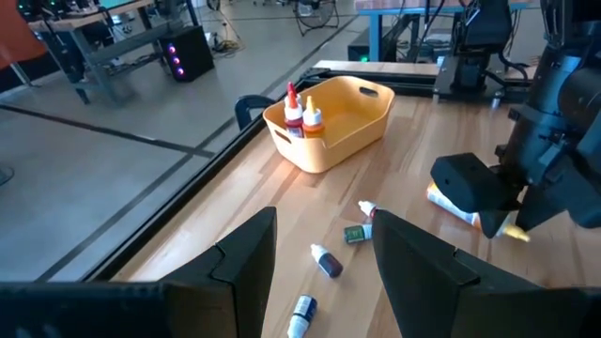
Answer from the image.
Input: Left/right offset of the red-capped food coloring bottle at pixel x=293, y=109 with respect to the end effector? Measure in centimeters.
Output: Left by 2.5 cm
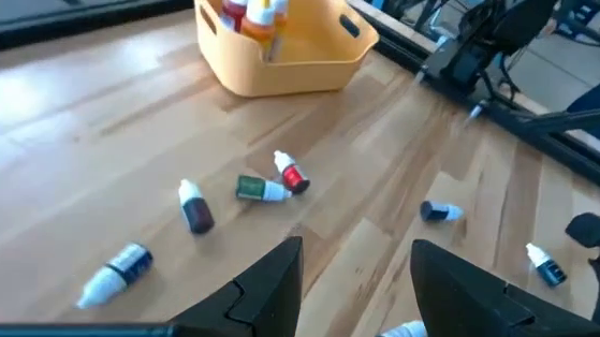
Input: Left/right offset of the white cap at pixel x=538, y=255 with respect to the end effector? Measure in centimeters.
Output: Right by 21.5 cm
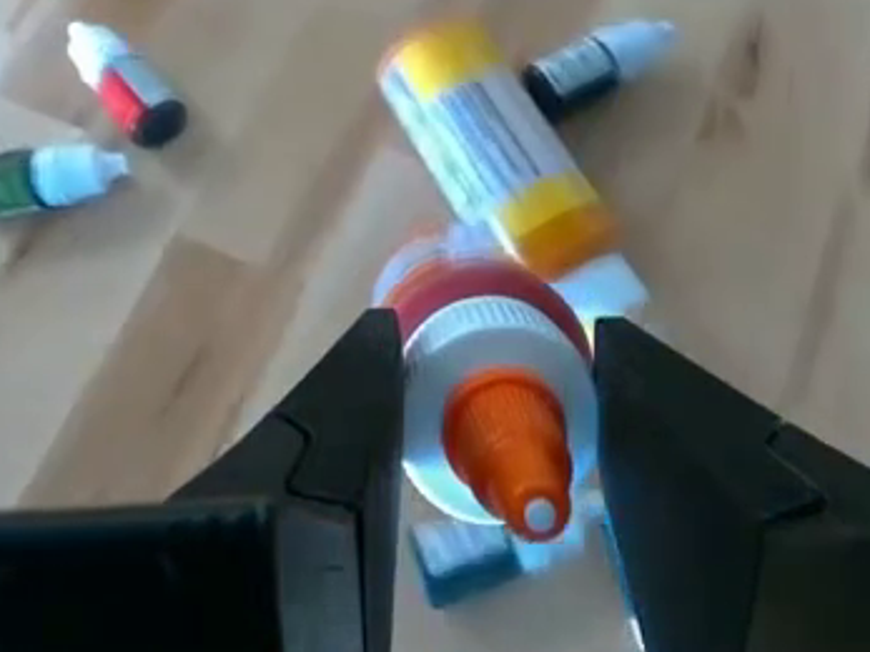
Input: Left/right offset of the white cap at pixel x=78, y=171 with respect to the end effector? Measure in centimeters.
Output: Left by 11.8 cm
